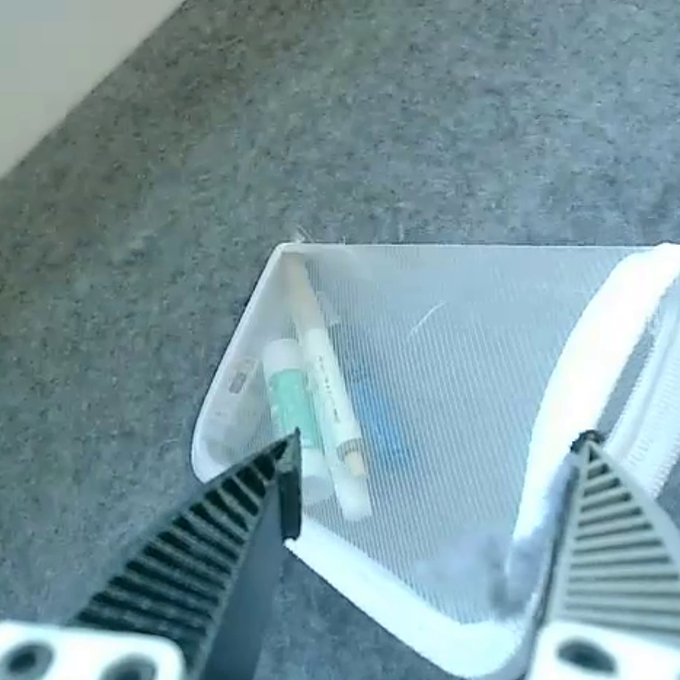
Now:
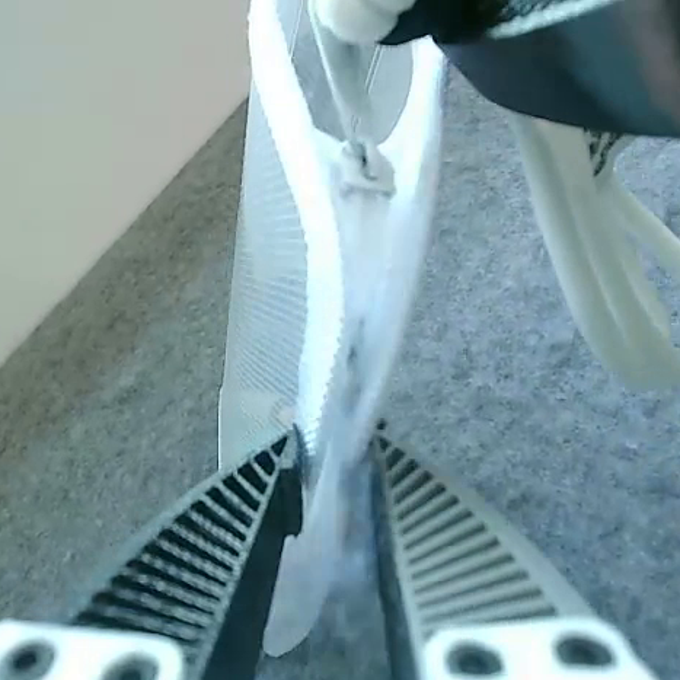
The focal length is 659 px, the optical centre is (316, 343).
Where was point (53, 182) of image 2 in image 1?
[46, 1]
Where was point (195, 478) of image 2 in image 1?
[208, 353]
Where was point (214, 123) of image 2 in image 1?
out of view
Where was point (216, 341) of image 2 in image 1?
[227, 219]
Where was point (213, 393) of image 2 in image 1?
[224, 272]
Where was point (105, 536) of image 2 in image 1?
[120, 392]
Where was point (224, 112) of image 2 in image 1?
out of view
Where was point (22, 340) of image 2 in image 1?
[5, 169]
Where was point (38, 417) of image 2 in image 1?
[36, 262]
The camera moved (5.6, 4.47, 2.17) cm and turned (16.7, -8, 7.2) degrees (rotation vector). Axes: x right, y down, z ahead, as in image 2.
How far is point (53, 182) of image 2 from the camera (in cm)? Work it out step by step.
Match in image 1: (46, 1)
Lens distortion: small
Corrected for the turn = (46, 1) rotated by (-16.7, 8, -7.2) degrees = (143, 253)
Disparity in x = 143 - 53 = 90 px
Pixels from centre = 143 - 316 = -173 px
Depth = (focal length * move right - pixels from centre * move ahead) / disparity = (659 * 5.6 - (-173) * 2.17) / 90 = (3690.4 - (-375.41)) / 90 = 4065.81 / 90 = 45.2 cm
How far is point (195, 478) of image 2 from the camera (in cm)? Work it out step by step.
Match in image 1: (208, 353)
Lens distortion: small
Corrected for the turn = (208, 353) rotated by (-16.7, 8, -7.2) degrees = (313, 558)
Disparity in x = 313 - 195 = 118 px
Pixels from centre = 313 - 316 = -3 px
Depth = (focal length * move right - pixels from centre * move ahead) / disparity = (659 * 5.6 - (-3) * 2.17) / 118 = (3690.4 - (-6.51)) / 118 = 3696.91 / 118 = 31.3 cm
